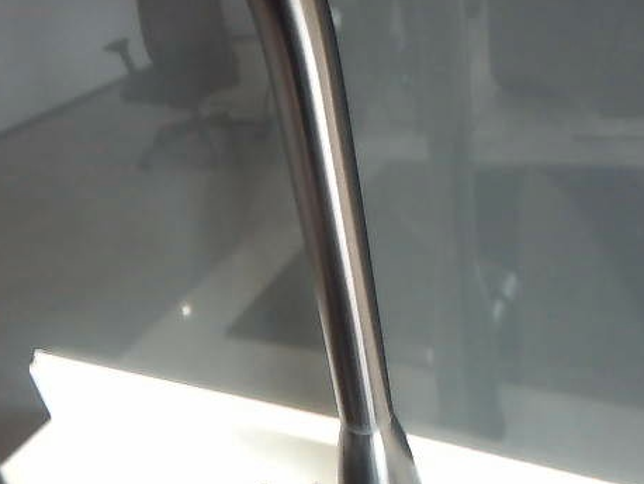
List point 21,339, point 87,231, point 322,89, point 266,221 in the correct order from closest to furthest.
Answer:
1. point 322,89
2. point 266,221
3. point 87,231
4. point 21,339

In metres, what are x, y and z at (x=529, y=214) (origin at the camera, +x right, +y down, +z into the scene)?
(0.093, -0.012, 0.283)

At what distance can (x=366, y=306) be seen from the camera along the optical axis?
26.3cm

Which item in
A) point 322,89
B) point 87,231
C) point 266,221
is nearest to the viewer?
point 322,89

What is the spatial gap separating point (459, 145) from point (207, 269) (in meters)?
0.168

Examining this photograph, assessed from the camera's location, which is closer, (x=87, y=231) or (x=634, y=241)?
(x=634, y=241)

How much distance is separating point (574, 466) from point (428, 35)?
0.241m

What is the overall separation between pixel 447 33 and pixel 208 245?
17.8cm

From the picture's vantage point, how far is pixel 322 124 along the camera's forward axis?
22.6 centimetres

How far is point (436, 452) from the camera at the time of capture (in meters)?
0.382

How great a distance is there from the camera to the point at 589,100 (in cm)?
24.8

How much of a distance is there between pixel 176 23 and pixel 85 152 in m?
0.106

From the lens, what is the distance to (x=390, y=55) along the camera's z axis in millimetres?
271

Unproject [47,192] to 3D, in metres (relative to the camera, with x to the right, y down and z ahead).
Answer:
(-0.169, -0.031, 0.406)

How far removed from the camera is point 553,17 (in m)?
0.238

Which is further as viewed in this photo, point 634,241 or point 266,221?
point 266,221

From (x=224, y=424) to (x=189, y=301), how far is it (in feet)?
0.295

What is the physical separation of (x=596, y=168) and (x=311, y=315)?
0.556 ft

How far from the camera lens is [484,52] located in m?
0.255

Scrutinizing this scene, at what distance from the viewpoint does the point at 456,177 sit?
288mm

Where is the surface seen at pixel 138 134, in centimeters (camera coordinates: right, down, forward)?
(-9.7, -5.7, 34.6)

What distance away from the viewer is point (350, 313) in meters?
0.262
